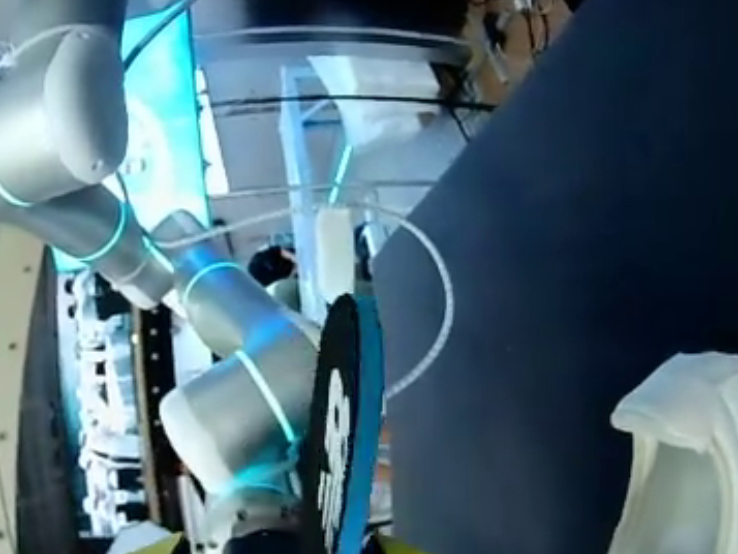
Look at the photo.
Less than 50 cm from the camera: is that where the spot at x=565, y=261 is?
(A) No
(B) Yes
(B)
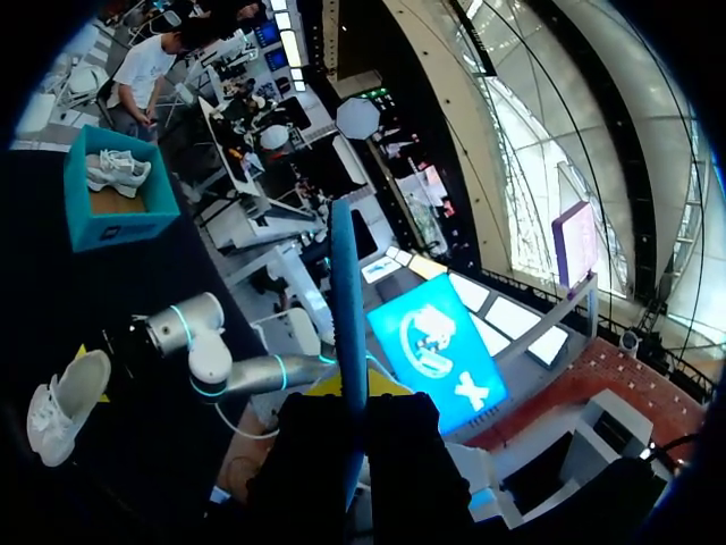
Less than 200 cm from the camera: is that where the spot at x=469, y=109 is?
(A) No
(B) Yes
(A)
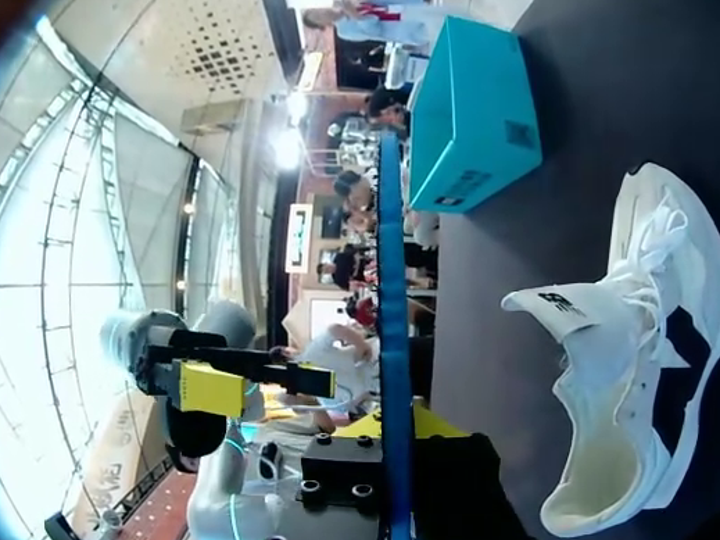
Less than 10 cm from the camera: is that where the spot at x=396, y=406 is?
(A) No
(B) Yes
(B)
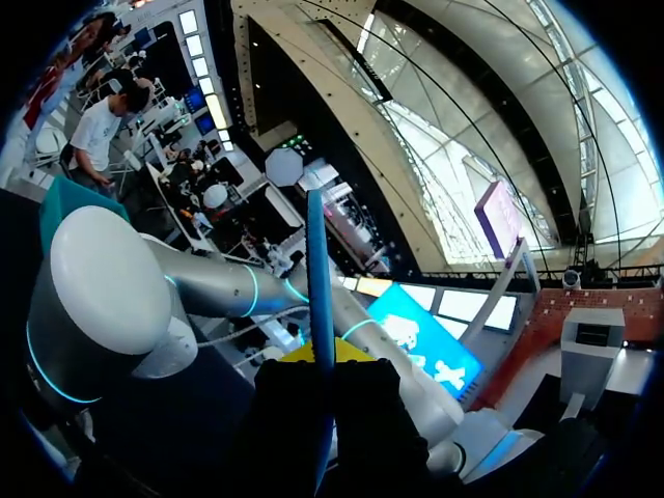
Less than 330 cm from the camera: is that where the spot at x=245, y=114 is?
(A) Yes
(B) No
(B)
